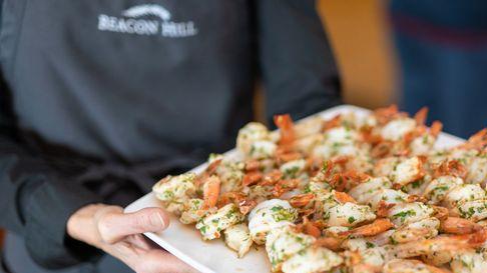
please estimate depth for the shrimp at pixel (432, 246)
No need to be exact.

90 centimetres.

